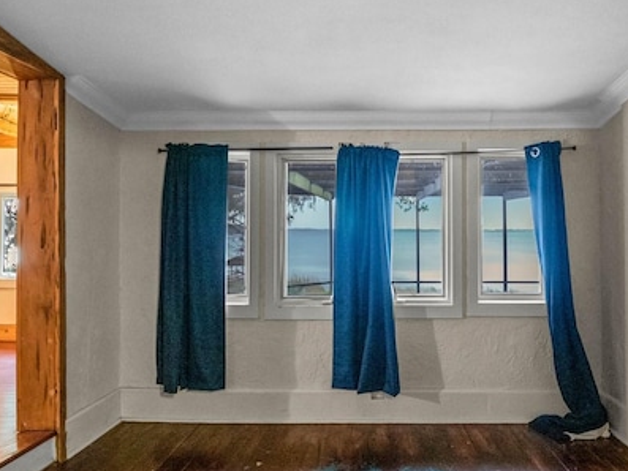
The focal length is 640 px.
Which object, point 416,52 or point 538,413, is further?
point 538,413

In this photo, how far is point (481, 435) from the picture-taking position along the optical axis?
14.3 feet

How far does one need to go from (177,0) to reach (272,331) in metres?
2.76

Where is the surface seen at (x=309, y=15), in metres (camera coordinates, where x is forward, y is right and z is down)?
(2.89, -0.02, -1.00)

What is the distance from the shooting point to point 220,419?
16.0 feet

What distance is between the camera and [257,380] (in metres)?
4.90

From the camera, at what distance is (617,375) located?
167 inches

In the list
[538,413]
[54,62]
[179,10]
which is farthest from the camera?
[538,413]

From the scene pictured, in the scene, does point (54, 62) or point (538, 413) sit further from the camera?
point (538, 413)

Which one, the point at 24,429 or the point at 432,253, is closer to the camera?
the point at 24,429

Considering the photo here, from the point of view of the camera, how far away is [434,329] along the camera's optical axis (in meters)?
4.78

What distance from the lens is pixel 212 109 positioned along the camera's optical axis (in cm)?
479

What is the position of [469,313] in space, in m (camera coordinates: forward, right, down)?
(4.75, 1.17, 0.59)

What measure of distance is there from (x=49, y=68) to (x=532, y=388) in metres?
3.87

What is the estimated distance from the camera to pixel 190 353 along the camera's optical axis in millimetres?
4810

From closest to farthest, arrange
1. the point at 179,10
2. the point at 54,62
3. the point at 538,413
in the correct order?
the point at 179,10, the point at 54,62, the point at 538,413

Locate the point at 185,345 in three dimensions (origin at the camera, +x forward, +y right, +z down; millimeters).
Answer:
(4820, -927, 802)

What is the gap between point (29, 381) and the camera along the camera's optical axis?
3.97 m

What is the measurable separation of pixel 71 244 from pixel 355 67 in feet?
6.92

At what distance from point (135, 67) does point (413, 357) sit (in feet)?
9.12

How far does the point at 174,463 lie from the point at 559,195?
313cm

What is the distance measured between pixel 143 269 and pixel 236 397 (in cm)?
120

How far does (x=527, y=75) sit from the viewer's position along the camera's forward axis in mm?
3723
